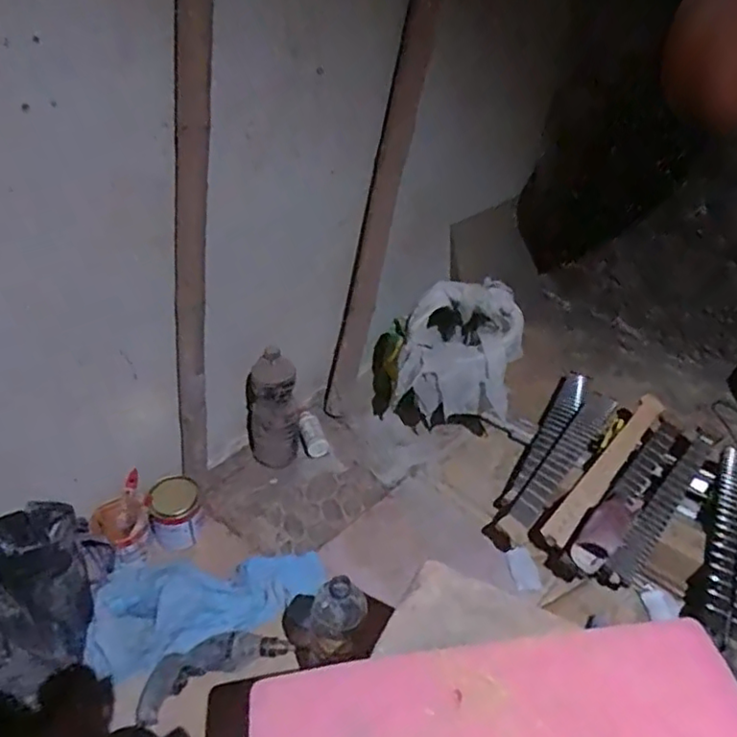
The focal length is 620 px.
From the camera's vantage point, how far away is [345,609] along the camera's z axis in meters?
0.897

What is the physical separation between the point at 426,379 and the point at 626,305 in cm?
76.5

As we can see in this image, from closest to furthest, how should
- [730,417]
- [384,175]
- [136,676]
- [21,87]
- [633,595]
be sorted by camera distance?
1. [21,87]
2. [136,676]
3. [633,595]
4. [384,175]
5. [730,417]

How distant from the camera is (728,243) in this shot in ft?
5.332

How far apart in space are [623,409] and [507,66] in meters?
0.884

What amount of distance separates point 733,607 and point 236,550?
958 millimetres

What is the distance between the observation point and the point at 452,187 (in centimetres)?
155.9

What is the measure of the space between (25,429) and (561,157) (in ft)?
4.859

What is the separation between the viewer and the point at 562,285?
6.304 ft

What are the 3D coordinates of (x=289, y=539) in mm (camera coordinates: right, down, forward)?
(-167, 361, 1309)

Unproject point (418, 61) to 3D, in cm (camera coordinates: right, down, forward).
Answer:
(10.0, -60.6, 122.9)

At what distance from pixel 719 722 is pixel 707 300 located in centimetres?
130.4

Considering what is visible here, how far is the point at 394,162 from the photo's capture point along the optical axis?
1.360 metres

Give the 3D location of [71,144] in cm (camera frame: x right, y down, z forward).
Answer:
(-44.7, -33.8, 93.6)

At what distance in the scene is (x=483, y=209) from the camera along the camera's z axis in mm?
1701

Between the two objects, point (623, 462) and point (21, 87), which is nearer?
point (21, 87)

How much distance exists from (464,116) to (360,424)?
0.764 metres

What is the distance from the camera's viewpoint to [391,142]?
4.331 ft

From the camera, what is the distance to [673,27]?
1.447 m

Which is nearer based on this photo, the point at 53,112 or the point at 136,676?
the point at 53,112

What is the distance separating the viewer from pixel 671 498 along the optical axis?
1332 mm

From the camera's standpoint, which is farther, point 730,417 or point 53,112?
point 730,417

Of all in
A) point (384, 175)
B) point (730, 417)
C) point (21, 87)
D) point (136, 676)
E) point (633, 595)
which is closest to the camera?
point (21, 87)
